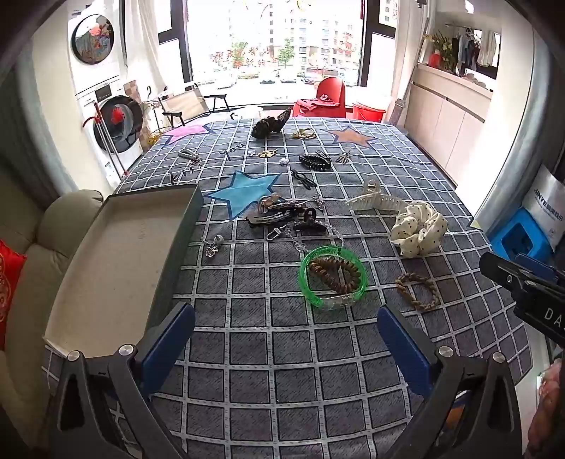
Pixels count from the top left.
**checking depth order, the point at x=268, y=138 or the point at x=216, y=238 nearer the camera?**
the point at x=216, y=238

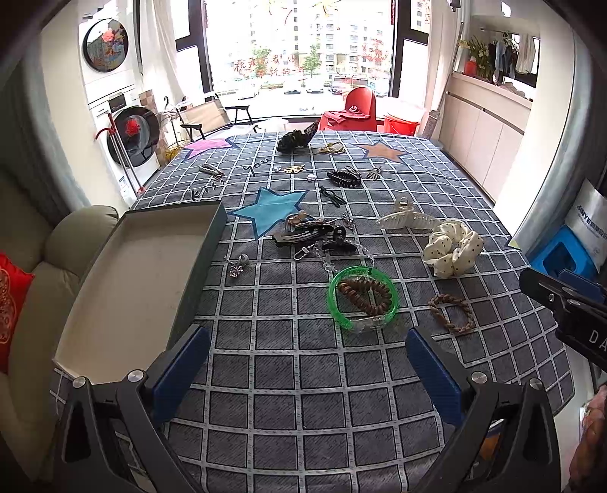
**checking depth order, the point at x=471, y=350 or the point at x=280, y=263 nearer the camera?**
the point at x=471, y=350

